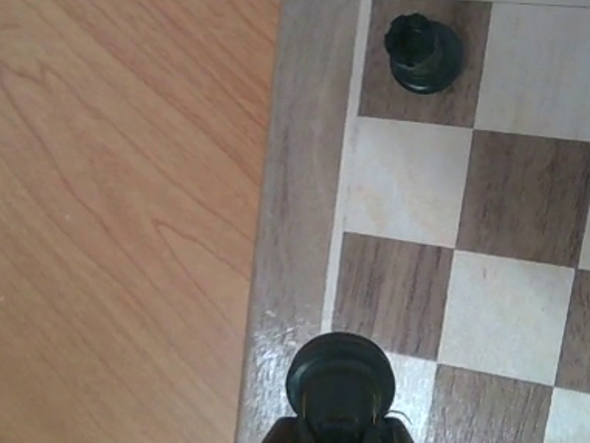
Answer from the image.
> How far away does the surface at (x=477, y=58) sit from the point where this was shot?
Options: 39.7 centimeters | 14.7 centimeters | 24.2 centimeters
14.7 centimeters
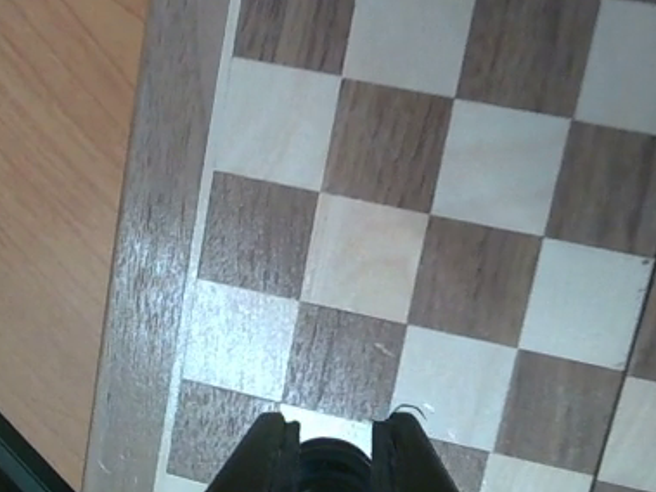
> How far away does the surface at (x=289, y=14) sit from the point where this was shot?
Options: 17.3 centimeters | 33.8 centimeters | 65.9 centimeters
17.3 centimeters
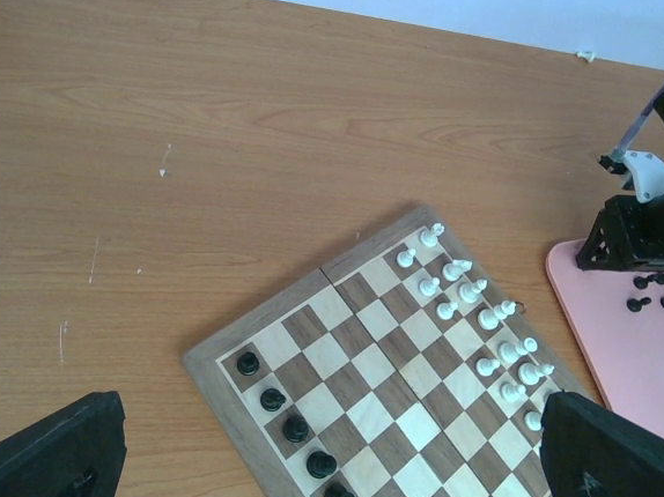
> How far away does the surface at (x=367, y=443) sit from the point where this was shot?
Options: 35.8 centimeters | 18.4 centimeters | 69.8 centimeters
35.8 centimeters
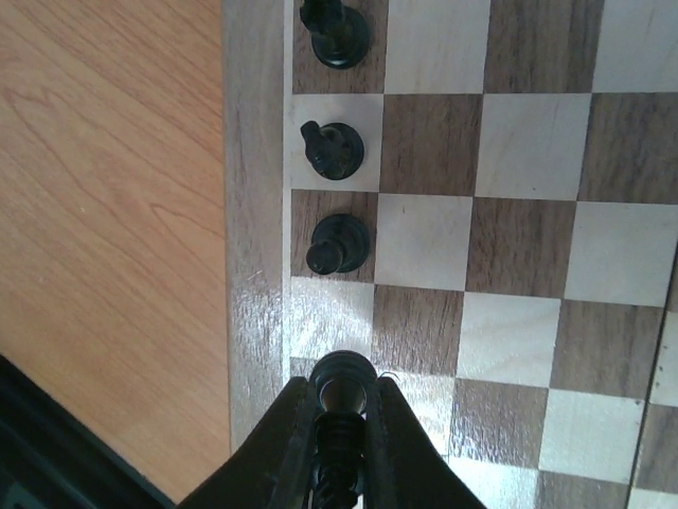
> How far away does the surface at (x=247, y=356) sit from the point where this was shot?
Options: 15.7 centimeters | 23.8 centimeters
15.7 centimeters
